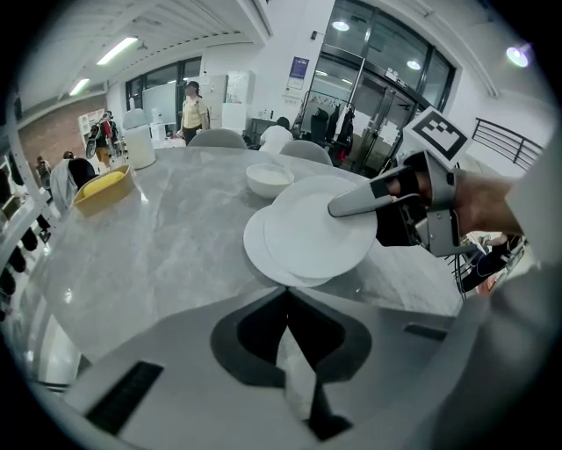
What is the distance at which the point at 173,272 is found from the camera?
13.0 centimetres

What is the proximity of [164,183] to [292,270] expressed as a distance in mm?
349

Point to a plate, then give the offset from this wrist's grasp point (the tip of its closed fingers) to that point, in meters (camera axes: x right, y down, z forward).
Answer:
(319,232), offset (0.036, -0.041, 0.052)

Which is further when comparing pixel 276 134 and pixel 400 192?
pixel 276 134

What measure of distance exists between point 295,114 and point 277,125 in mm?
937

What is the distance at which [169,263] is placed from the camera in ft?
0.447

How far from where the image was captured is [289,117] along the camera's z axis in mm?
2386

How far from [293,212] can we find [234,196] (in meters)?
0.148

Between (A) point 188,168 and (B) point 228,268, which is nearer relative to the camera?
(B) point 228,268

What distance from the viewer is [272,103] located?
220.1 cm

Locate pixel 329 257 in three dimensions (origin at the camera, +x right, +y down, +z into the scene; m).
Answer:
(0.054, 0.043, 0.150)

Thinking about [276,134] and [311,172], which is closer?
[311,172]

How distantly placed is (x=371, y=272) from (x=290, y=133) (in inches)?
89.98

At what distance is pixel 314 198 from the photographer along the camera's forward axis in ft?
0.573

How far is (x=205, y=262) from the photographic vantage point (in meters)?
0.152

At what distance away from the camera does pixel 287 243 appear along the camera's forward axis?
0.539ft

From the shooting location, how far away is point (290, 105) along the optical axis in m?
2.226

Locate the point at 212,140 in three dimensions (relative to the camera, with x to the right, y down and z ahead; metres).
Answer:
(-0.318, -0.364, 0.485)
